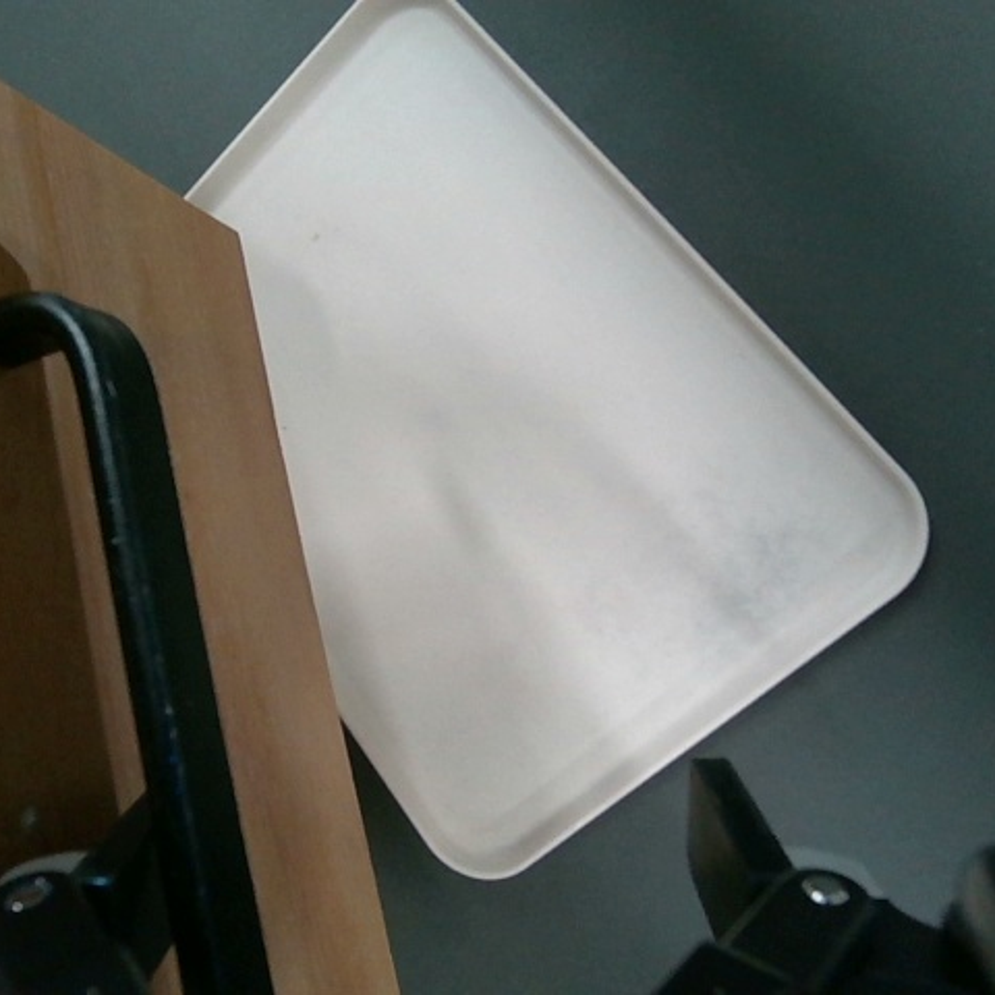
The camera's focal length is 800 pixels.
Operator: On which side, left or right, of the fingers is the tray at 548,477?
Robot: right
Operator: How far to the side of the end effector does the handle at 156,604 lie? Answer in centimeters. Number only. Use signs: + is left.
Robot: 4.2
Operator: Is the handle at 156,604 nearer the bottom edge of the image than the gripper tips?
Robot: no
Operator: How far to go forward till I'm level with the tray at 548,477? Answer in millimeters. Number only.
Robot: 228
